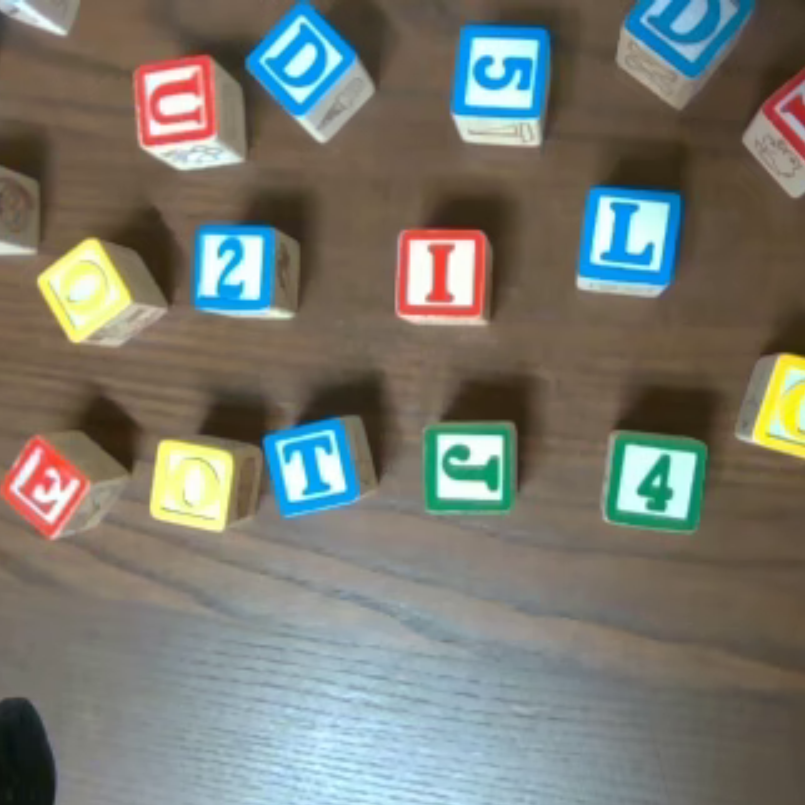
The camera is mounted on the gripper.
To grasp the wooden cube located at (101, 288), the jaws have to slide left.
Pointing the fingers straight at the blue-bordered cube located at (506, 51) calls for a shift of 30 millimeters right and 79 millimeters up.
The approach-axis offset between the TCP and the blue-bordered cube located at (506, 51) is 226 millimeters.
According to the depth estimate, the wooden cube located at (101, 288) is 299 millimeters from the camera.
